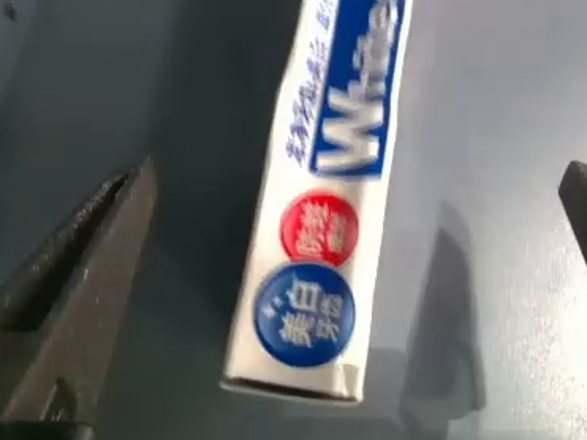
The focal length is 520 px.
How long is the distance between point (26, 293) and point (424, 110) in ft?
0.386

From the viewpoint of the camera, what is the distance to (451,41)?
0.160 m

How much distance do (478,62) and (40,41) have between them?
14.4cm

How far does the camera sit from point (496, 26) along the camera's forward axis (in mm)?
160

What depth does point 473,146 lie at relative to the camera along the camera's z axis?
0.496 feet

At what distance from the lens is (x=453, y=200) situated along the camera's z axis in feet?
0.493

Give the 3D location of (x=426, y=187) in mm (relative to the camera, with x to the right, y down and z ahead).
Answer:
(39, -10, 151)

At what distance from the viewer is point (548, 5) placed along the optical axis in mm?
160

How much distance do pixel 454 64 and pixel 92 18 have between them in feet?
0.402

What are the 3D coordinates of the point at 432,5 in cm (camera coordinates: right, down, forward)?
(4.5, -7.0, 16.4)

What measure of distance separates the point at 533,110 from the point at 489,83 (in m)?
0.016

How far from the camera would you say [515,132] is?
15.1cm

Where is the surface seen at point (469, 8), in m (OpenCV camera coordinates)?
(0.057, -0.068, 0.162)

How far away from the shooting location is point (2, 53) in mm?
170

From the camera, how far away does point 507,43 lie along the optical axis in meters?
0.158

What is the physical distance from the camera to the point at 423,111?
0.155 meters

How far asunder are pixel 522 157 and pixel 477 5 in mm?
53
